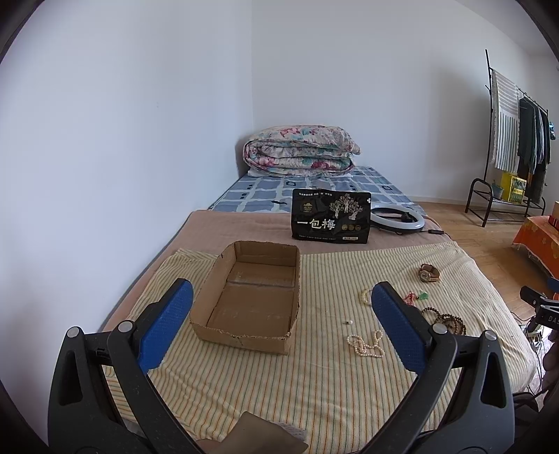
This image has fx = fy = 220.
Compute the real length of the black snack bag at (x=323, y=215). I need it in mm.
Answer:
I make the black snack bag at (x=323, y=215) about 235 mm.
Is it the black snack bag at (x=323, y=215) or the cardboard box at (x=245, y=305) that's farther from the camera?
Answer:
The black snack bag, I'd say.
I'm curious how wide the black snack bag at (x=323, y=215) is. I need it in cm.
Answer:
My estimate is 15.1 cm.
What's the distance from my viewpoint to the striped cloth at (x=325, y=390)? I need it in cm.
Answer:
About 24.3 cm.
